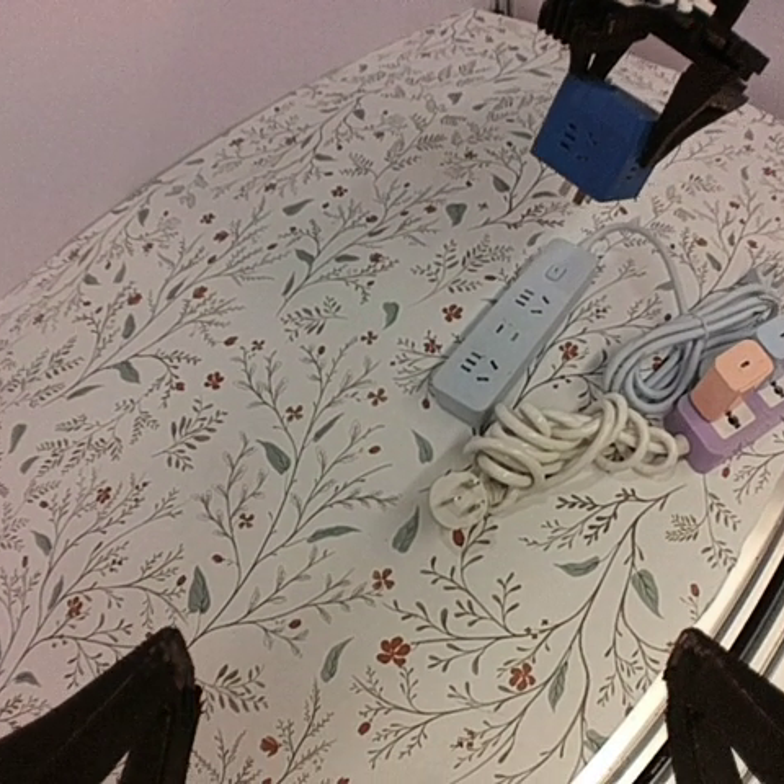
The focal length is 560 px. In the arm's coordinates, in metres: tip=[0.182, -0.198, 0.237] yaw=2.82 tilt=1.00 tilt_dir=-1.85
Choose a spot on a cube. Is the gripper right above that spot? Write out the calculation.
Cube: at (596, 139)
Going straight down, the gripper lands at: (455, 692)
Offset right in the image ≈ 0.092 m
Offset up in the image ≈ 0.269 m
Image right, in the arm's axes = (cos(yaw), sin(yaw)) = (cos(2.82), sin(2.82)) = (-0.949, 0.316)
Image up, in the arm's axes = (-sin(yaw), cos(yaw)) = (-0.316, -0.949)
Move = offset right * image right + offset up * image up = 0.092 * (-0.949, 0.316) + 0.269 * (-0.316, -0.949) = (-0.172, -0.226) m
Target = tip + move = (0.182, -0.198) + (-0.172, -0.226) = (0.010, -0.424) m
Length of the move = sqrt((-0.172)^2 + (-0.226)^2) = 0.284 m
Lined up (within 0.02 m)? 0.284 >= 0.02, so no
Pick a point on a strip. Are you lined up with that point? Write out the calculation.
Strip: at (512, 332)
Going straight down, the gripper lands at: (455, 692)
Offset right in the image ≈ 0.045 m
Offset up in the image ≈ 0.235 m
Image right, in the arm's axes = (cos(yaw), sin(yaw)) = (cos(2.82), sin(2.82)) = (-0.949, 0.316)
Image up, in the arm's axes = (-sin(yaw), cos(yaw)) = (-0.316, -0.949)
Move = offset right * image right + offset up * image up = 0.045 * (-0.949, 0.316) + 0.235 * (-0.316, -0.949) = (-0.117, -0.209) m
Target = tip + move = (0.182, -0.198) + (-0.117, -0.209) = (0.065, -0.407) m
Length of the move = sqrt((-0.117)^2 + (-0.209)^2) = 0.240 m
Lined up (within 0.02 m)? 0.240 >= 0.02, so no
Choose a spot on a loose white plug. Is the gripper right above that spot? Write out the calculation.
Loose white plug: at (463, 498)
Going straight down, the gripper lands at: (455, 692)
Offset right in the image ≈ 0.006 m
Offset up in the image ≈ 0.105 m
Image right, in the arm's axes = (cos(yaw), sin(yaw)) = (cos(2.82), sin(2.82)) = (-0.949, 0.316)
Image up, in the arm's axes = (-sin(yaw), cos(yaw)) = (-0.316, -0.949)
Move = offset right * image right + offset up * image up = 0.006 * (-0.949, 0.316) + 0.105 * (-0.316, -0.949) = (-0.039, -0.098) m
Target = tip + move = (0.182, -0.198) + (-0.039, -0.098) = (0.143, -0.296) m
Length of the move = sqrt((-0.039)^2 + (-0.098)^2) = 0.105 m
Lined up (within 0.02 m)? 0.105 >= 0.02, so no
